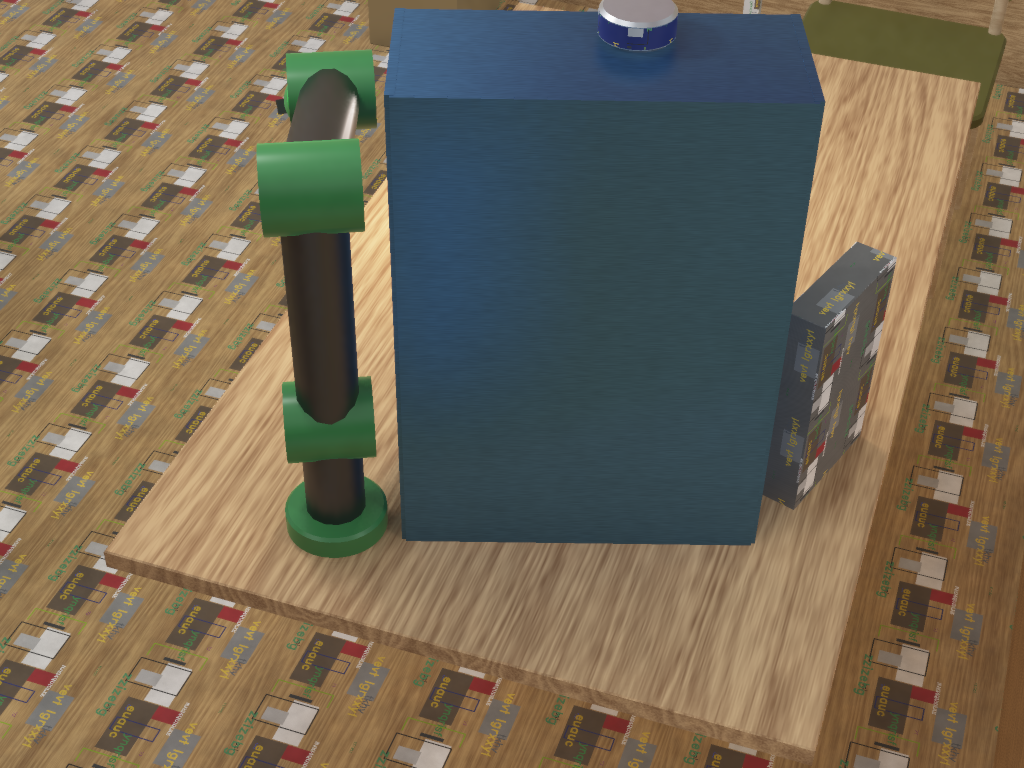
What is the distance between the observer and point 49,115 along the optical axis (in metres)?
4.097

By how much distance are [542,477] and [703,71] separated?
0.552 meters

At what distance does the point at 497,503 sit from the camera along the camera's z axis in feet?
6.544

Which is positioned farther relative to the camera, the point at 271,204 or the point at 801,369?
the point at 801,369

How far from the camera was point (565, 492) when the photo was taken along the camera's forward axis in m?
1.982

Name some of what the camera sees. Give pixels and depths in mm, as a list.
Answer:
- can (637,24): 1683 mm

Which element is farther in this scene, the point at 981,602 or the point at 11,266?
the point at 11,266

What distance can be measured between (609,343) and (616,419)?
116 millimetres

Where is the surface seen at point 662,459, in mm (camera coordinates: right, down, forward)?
(183, 92, 1946)

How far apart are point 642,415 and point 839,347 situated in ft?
0.883

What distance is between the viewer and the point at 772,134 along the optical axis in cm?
165.3

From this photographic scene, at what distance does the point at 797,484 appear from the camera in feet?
6.764

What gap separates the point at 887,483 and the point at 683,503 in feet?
3.991

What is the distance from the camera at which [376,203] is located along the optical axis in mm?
2625

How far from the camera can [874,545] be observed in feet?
9.738

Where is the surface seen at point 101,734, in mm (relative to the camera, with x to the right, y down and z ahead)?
(-668, 571, 2613)

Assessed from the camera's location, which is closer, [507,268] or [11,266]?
[507,268]

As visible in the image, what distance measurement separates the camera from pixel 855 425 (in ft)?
7.105
